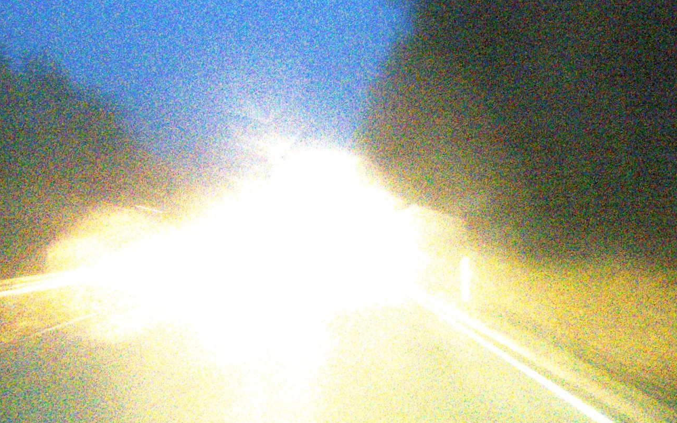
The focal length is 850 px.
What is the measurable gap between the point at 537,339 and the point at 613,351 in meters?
1.04

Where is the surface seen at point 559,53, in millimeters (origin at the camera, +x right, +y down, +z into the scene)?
(5942, -4054, 22718)

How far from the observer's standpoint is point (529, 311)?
1706cm

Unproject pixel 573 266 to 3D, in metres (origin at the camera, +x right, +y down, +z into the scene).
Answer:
(5.19, 1.15, 18.51)

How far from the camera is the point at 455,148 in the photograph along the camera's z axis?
135ft

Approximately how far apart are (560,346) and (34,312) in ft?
32.9

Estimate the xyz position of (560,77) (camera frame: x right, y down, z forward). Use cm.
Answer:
(596, -342, 2260)

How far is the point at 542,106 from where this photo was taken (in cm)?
2475

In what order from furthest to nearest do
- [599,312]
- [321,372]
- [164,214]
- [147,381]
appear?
[164,214]
[599,312]
[321,372]
[147,381]

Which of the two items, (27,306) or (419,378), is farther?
(27,306)

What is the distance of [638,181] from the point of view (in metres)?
20.9

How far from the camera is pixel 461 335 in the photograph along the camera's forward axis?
13802 mm

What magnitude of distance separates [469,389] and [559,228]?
1489 centimetres

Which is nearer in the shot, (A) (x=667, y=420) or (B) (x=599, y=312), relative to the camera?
(A) (x=667, y=420)

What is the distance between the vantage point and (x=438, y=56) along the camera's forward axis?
39045mm

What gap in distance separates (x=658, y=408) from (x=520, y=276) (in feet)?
45.5

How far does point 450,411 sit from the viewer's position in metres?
7.51

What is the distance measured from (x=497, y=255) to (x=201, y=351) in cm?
1607

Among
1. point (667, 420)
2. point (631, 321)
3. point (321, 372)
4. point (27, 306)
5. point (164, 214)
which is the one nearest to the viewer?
point (667, 420)

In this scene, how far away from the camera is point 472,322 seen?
52.0 feet

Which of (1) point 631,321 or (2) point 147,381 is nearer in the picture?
(2) point 147,381

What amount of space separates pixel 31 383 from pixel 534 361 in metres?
5.72

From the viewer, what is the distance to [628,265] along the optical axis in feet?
52.9
